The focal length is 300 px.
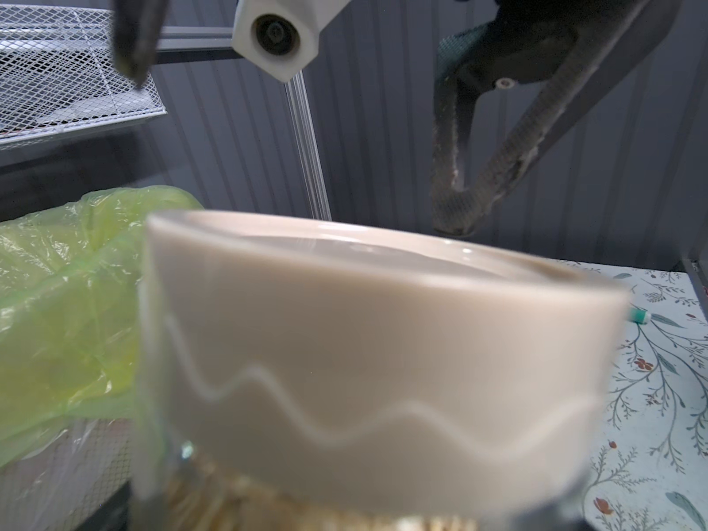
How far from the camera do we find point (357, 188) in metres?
0.769

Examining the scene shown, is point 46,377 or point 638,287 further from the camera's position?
point 638,287

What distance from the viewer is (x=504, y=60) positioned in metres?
0.096

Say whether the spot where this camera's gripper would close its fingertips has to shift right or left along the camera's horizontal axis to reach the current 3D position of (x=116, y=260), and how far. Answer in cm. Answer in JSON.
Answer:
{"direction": "left", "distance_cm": 11.5}

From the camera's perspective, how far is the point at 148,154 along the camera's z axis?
48.2 centimetres

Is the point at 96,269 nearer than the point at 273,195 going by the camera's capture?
Yes

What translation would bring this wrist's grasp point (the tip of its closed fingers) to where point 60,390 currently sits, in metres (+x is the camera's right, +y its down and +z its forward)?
(-0.130, 0.004, 0.033)

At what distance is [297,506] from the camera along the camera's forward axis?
0.048m

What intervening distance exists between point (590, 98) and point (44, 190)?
0.578 metres

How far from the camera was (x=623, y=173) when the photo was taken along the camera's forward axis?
507 mm

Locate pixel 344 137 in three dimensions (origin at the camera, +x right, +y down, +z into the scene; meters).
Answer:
(-0.025, -0.290, 0.722)

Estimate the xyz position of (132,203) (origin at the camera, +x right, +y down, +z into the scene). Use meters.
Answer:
(-0.200, -0.053, 0.253)

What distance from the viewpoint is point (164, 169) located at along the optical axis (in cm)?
50.7

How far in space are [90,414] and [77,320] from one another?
0.046m

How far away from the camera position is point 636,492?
11.01 inches

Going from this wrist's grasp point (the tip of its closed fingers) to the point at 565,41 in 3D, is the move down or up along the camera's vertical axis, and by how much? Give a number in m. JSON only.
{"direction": "up", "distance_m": 0.106}

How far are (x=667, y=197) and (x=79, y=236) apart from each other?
2.578 feet

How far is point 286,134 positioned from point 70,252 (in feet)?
1.837

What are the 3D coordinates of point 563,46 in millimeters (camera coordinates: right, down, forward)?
(56, -56, 85)

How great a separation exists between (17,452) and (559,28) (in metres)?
0.242

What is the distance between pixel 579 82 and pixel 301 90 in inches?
29.53

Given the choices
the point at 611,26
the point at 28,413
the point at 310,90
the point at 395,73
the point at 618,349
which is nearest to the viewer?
the point at 611,26

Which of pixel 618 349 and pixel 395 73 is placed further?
pixel 395 73

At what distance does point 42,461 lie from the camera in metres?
0.127

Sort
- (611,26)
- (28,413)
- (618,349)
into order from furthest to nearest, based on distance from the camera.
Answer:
(618,349) > (28,413) > (611,26)

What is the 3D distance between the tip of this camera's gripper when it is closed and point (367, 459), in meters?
0.047

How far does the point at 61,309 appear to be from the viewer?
0.123m
